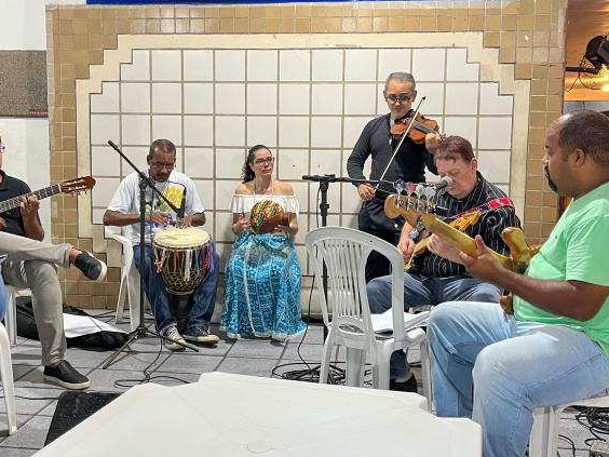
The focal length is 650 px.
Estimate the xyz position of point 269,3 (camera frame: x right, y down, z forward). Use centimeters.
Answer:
(-25, -160, 455)

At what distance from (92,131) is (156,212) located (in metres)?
1.02

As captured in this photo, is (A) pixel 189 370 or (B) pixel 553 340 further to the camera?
(A) pixel 189 370

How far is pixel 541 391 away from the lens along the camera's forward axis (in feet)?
6.26

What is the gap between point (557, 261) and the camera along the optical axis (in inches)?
81.2

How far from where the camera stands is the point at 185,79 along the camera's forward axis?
4.67m

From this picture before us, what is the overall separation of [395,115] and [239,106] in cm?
121

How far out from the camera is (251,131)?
185 inches

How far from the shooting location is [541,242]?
4.56 metres

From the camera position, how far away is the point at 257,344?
4123 millimetres

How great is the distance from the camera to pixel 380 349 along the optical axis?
2730mm

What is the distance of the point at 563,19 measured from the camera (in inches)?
170

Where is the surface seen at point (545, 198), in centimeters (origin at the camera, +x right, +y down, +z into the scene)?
(168, -21, 453)

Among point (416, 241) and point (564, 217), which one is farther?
point (416, 241)

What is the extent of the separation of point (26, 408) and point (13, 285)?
0.74 meters

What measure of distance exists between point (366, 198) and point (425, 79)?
104 cm

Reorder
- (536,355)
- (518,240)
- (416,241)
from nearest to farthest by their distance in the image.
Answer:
(536,355)
(518,240)
(416,241)

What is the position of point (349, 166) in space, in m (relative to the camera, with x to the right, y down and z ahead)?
(0.29, -0.41, 4.24)

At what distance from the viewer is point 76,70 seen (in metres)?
4.71

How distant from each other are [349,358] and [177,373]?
43.2 inches

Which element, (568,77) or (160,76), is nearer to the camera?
(160,76)

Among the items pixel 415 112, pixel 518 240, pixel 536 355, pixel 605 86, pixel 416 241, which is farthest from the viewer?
pixel 605 86

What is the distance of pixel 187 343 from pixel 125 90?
1942mm
